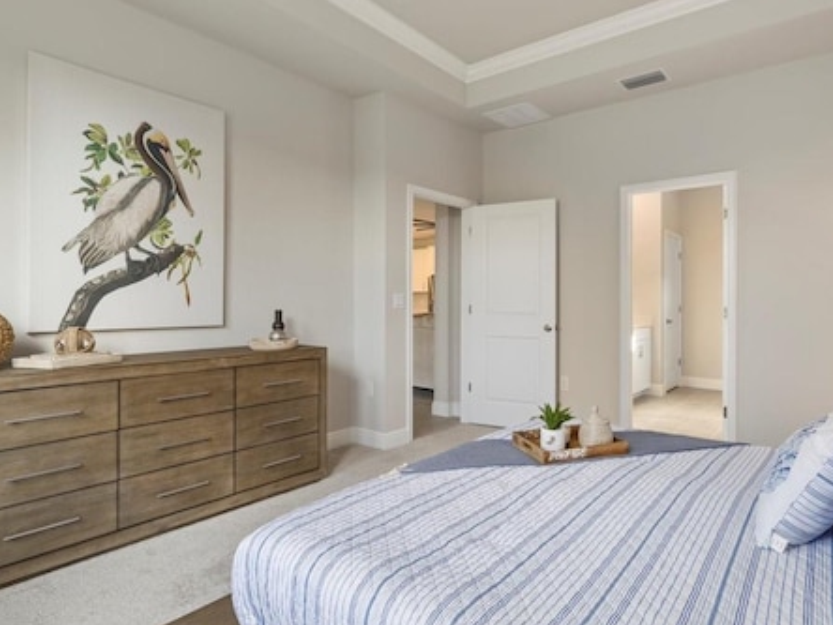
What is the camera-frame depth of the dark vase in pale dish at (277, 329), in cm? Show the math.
Edge pixels: (248, 343), (297, 343)
Physical size across the line of sight ~ 31.4 cm
Apparent size = 297 - 248 = 49 px
Focal length ~ 530 px
Depth = focal length * physical size / apparent size = 530 * 31.4 / 49 = 339.6 cm
